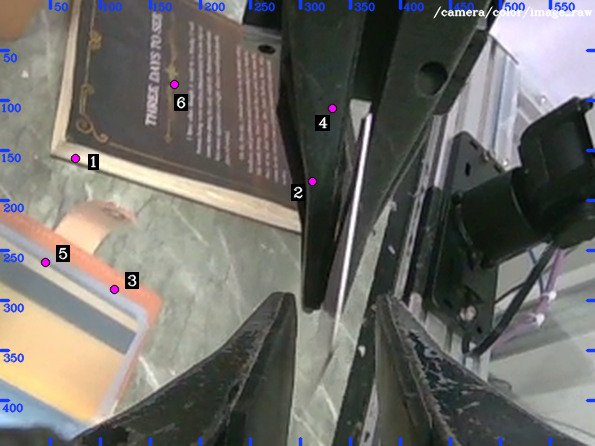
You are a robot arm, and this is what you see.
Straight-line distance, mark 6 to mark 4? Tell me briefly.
24.8cm or so.
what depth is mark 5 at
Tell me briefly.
The camera is 32.5cm from mark 5.
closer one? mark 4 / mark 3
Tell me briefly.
Going with mark 4.
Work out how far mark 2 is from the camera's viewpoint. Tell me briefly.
Mark 2 sits about 19.5cm away.
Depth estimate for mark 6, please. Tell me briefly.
About 41.3cm.
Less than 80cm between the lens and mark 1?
Yes
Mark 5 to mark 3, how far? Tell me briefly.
They're about 3.6cm apart.
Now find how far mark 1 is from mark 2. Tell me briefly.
Roughly 20.6cm.
